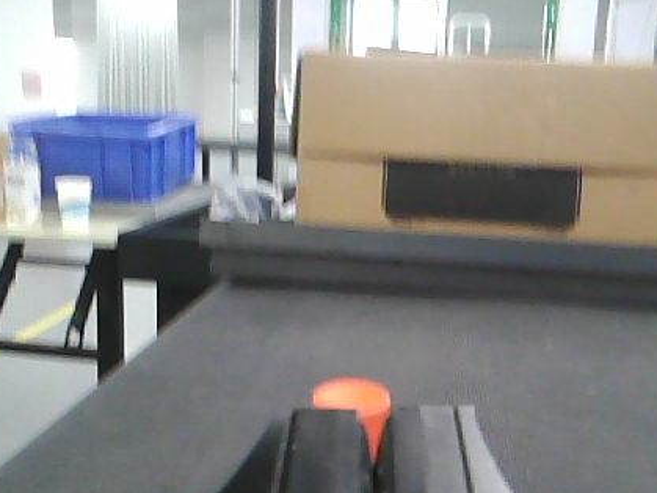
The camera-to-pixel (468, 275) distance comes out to 95 cm.
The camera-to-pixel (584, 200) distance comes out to 94 cm.
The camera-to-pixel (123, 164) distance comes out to 162 cm.
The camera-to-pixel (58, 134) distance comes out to 161 cm.
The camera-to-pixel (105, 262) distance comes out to 145 cm.
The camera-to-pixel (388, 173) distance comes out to 96 cm.
